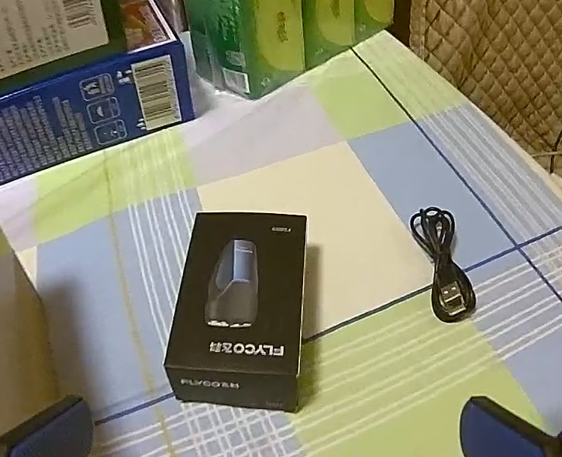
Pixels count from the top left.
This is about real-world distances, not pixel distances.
The spot at pixel (x=16, y=309) and the spot at pixel (x=65, y=335) sit about 7.8 centimetres from each other.
In camera coordinates, the spot at pixel (x=16, y=309) has a depth of 30.6 centimetres.
The spot at pixel (x=115, y=395) and the spot at pixel (x=267, y=277) are 12.9 centimetres apart.
From where the picture was taken, the spot at pixel (x=156, y=359) is about 36.5 centimetres away.
